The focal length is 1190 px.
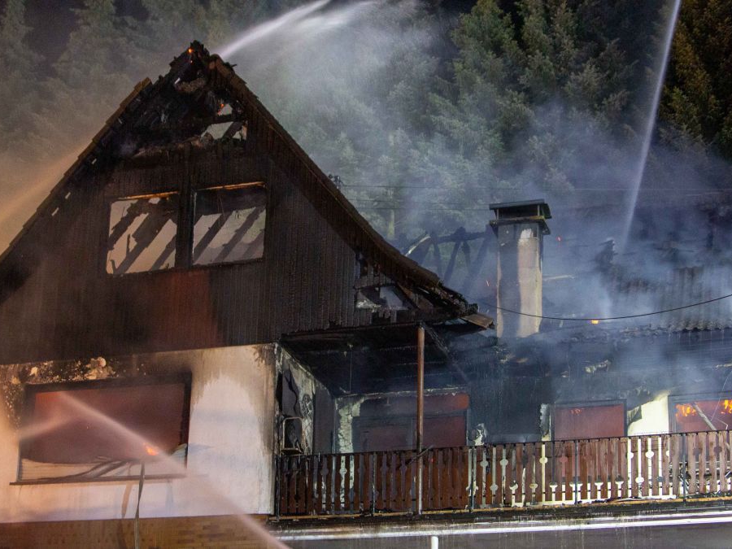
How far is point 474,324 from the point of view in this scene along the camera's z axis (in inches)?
827

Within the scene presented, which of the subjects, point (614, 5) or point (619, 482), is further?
point (614, 5)

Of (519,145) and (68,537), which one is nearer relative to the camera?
(68,537)

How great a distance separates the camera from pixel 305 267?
21.9m

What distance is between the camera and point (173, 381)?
22074 mm

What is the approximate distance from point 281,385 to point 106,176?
595 cm

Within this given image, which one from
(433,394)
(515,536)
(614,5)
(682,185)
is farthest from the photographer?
(614,5)

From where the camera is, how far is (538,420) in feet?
74.9

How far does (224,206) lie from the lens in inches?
923

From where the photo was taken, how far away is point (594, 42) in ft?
153

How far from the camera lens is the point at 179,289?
2253 cm

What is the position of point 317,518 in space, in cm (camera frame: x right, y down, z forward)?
(-84, 426, 2068)

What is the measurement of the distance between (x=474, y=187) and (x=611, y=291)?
1831cm

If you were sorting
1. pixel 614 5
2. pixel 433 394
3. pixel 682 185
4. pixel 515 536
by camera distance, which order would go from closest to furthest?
pixel 515 536 → pixel 433 394 → pixel 682 185 → pixel 614 5

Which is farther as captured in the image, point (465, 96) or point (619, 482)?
point (465, 96)

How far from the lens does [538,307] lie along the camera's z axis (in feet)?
78.6

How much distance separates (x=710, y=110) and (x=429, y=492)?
24356mm

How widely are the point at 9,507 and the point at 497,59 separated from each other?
100 feet

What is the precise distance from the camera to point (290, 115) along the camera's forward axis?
47.1 meters

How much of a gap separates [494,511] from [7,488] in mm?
9198

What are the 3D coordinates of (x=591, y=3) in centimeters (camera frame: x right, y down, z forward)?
(895, -1075, 4716)

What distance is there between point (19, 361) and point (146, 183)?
4.28 meters

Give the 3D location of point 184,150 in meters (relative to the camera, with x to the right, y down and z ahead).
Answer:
(-3.62, -2.46, 23.60)
